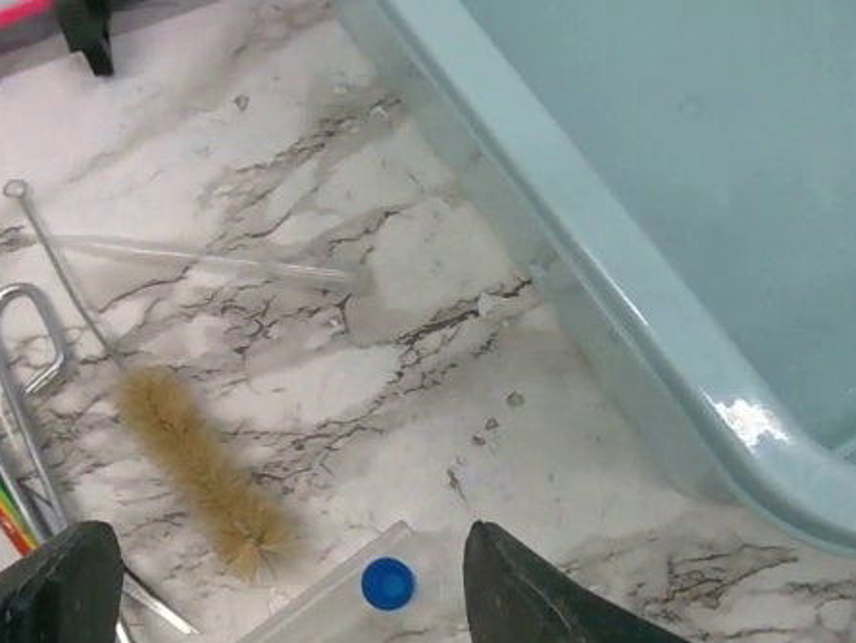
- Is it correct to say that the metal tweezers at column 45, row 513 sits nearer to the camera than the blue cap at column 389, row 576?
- No
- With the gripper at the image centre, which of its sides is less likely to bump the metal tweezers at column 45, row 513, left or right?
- Right
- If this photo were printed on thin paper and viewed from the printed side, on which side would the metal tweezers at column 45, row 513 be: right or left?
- Left
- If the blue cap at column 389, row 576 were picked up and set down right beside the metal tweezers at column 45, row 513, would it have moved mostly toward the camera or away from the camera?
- Away from the camera
